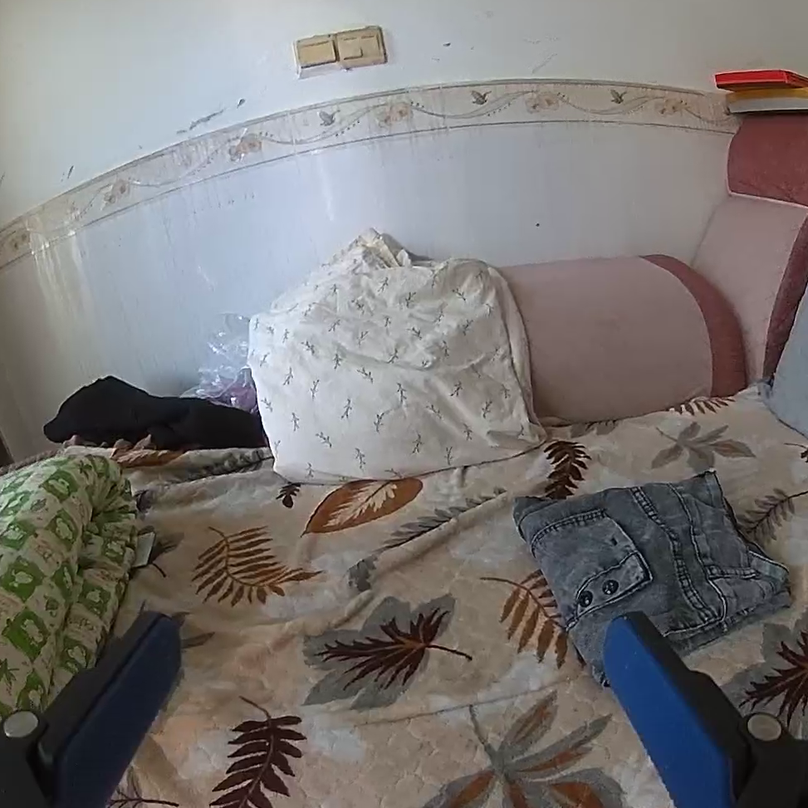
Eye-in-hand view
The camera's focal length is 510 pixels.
- the white pillow at (390, 366) span across (cm): 40.1
- camera depth of the green blanket at (45, 539) (cm): 40.5
- greater camera distance (the white pillow at (390, 366), the leaf-patterned bedspread at (386, 771)): white pillow
